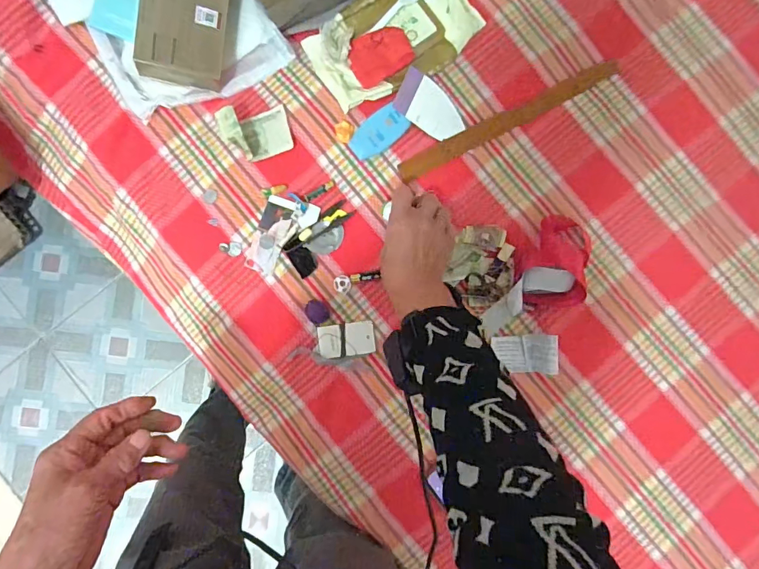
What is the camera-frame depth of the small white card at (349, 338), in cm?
56.2
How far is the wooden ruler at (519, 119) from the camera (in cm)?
59.4
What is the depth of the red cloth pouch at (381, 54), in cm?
56.6
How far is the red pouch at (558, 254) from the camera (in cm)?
55.6
